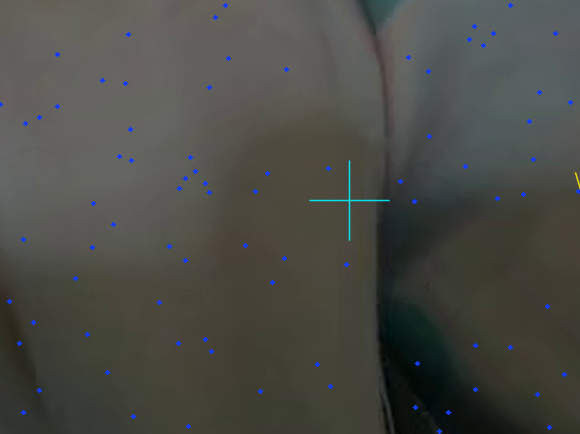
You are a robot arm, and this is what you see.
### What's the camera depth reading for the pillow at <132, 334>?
approximately 0.062 meters

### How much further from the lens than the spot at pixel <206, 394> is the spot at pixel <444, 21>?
approximately 0.028 meters

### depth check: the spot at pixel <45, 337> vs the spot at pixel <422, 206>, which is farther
the spot at pixel <422, 206>

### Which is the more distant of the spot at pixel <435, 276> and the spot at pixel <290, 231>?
the spot at pixel <435, 276>

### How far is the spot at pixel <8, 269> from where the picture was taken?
approximately 0.065 meters

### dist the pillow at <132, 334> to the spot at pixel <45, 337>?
approximately 0.006 meters

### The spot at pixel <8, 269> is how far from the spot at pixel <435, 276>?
approximately 0.042 meters

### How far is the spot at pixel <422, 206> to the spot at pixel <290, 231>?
approximately 0.024 meters

